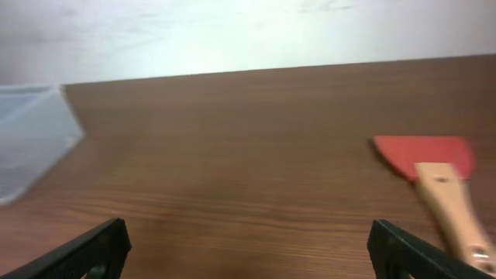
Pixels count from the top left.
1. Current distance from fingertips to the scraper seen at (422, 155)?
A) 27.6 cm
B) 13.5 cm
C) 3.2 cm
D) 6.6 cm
A)
